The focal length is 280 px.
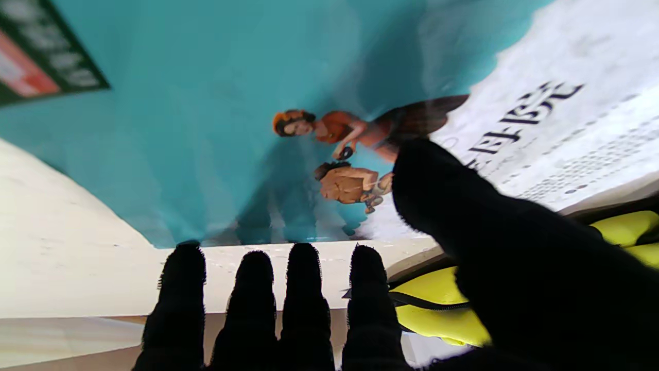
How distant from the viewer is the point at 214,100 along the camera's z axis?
0.075 meters

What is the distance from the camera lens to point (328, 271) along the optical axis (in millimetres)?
268

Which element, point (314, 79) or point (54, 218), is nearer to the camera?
point (314, 79)

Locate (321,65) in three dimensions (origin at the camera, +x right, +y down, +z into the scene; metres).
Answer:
(0.001, -0.029, 0.069)

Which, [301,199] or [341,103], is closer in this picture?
[341,103]

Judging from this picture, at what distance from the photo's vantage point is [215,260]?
7.96 inches

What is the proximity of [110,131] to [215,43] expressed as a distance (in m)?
0.045

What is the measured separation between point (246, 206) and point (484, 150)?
103 mm

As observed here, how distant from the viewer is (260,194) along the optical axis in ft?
0.396

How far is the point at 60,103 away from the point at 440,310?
295mm

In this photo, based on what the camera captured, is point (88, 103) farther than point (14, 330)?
No

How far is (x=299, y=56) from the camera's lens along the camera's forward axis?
0.219ft

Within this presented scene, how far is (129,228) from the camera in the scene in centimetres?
14.2

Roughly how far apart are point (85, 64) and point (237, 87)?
0.034 m

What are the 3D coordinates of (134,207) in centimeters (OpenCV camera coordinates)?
(-8.0, 1.0, 12.3)

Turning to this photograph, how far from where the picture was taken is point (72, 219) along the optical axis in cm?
12.9

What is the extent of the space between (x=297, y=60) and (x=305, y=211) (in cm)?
8.5

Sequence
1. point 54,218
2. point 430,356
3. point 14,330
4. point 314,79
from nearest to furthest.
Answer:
1. point 314,79
2. point 54,218
3. point 14,330
4. point 430,356

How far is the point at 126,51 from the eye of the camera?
63 mm

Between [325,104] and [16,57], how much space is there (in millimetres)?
73

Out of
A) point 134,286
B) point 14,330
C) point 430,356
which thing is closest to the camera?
point 134,286

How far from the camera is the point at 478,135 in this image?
0.102 metres

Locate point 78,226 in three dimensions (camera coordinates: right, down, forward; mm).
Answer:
(-117, 21, 137)
